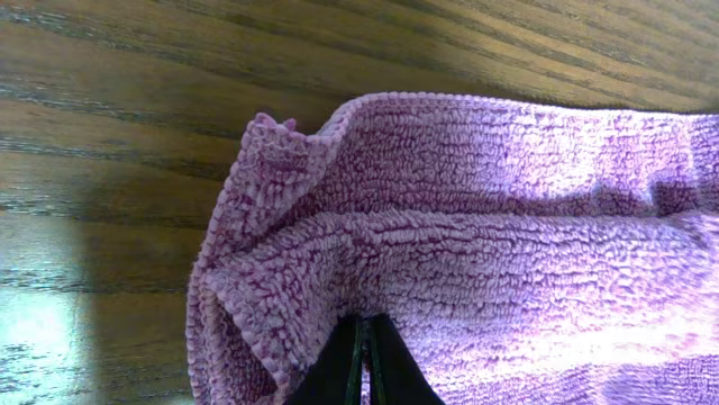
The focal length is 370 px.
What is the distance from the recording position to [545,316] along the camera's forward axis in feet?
0.34

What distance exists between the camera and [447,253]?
0.09 metres

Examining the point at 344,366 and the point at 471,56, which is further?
the point at 471,56

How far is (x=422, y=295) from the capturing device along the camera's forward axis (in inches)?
3.59

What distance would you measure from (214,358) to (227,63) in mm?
63

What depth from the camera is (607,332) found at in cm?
11.4

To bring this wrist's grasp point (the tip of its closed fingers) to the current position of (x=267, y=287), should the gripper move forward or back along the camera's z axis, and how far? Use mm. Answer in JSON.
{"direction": "back", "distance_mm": 21}

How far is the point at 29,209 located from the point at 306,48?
63mm

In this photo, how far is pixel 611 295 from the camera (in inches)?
4.41

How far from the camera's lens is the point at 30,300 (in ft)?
0.23

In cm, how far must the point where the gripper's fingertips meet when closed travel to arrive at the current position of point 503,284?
4.1

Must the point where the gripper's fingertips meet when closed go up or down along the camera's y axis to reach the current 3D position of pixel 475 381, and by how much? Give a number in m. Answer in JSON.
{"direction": "down", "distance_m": 0.018}

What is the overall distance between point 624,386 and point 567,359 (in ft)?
0.15

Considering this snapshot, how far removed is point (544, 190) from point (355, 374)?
3.30 inches

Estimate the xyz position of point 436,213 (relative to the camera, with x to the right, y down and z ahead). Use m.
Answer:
(0.020, 0.003, 0.100)

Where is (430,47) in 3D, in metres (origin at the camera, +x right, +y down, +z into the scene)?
(0.018, -0.041, 0.096)

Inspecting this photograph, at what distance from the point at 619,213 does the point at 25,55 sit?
0.17 m

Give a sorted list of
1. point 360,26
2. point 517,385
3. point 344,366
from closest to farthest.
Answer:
1. point 344,366
2. point 360,26
3. point 517,385

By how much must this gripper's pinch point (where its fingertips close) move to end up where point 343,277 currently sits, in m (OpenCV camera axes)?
(-0.003, -0.017, -0.011)

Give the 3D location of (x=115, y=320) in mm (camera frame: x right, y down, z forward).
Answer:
(-52, 24, 75)

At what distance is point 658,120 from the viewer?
137 millimetres

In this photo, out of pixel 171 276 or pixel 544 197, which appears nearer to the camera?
pixel 171 276

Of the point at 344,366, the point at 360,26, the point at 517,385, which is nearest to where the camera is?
the point at 344,366

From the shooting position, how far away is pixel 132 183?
73 millimetres

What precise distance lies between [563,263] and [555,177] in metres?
0.03

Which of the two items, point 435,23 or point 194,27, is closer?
point 194,27

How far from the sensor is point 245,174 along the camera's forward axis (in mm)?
76
